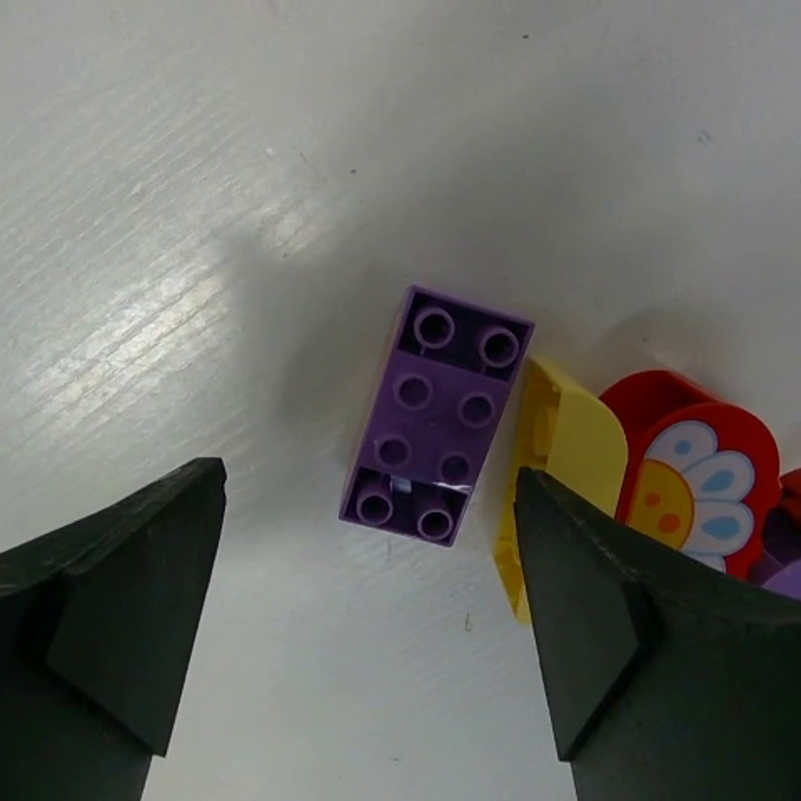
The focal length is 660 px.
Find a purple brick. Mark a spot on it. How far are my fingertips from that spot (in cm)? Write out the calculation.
Where the fingertips would meet: at (365, 480), depth: about 14.9 cm
Purple brick: at (456, 351), depth: about 16.0 cm
Ahead = object depth - fingertip depth = 16.0 - 14.9 = 1.1 cm
Right of the fingertips: about 2.2 cm
Down from the fingertips: about -3.0 cm
Total distance = sqrt(ahead^2 + right^2 + down^2) = sqrt(1.1^2 + 2.2^2 + (-3.0)^2) = 3.9 cm
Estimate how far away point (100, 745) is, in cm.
9.0
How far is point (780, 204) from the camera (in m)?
0.169
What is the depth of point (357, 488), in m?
0.169
